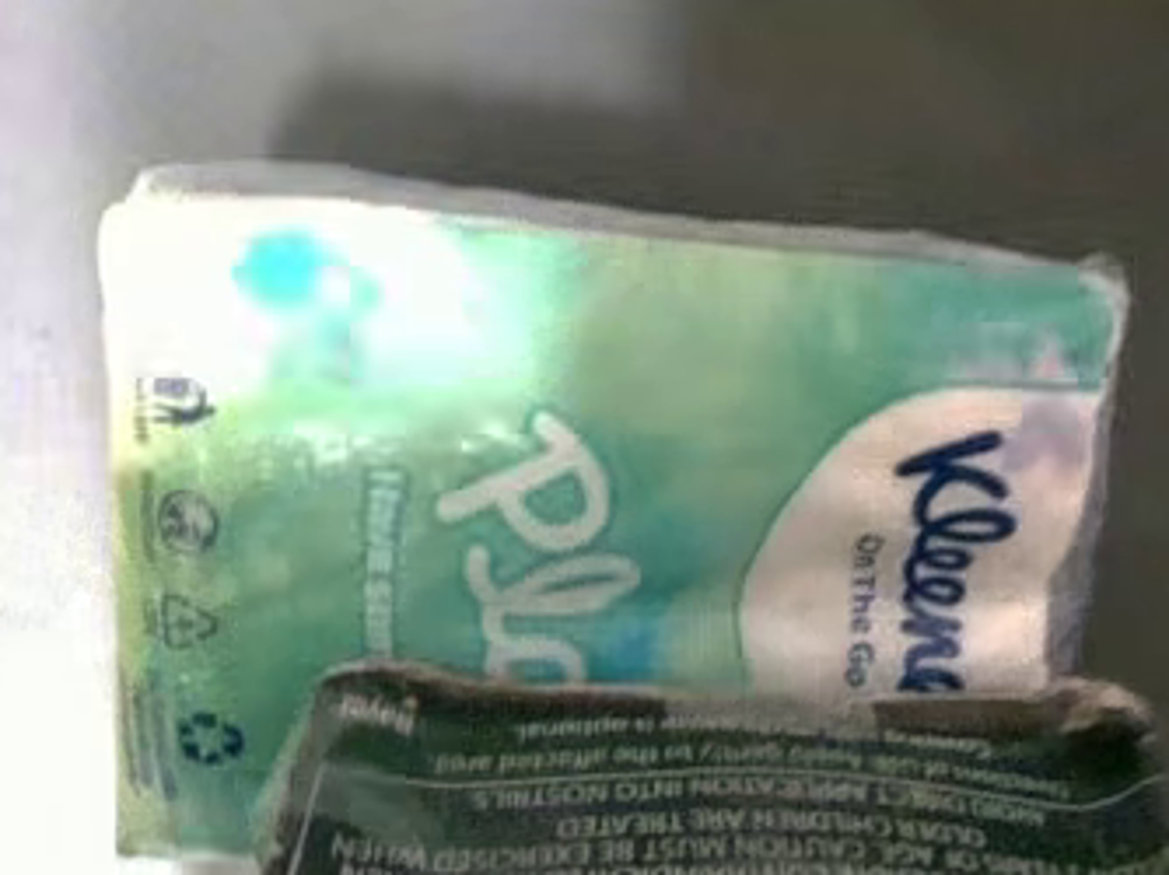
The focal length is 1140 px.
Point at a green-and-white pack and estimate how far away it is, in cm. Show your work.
Position in the image: (540, 442)
Edge pixels: (120, 513), (1100, 482)
Apparent size = sqrt((1100 - 120)^2 + (513 - 482)^2) = 980 px
Real size: about 7.3 cm
Distance = focal length * real size / apparent size = 1140 * 7.3 / 980 = 8.5 cm
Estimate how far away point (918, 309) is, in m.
0.082
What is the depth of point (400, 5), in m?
0.100
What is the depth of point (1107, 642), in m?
0.115
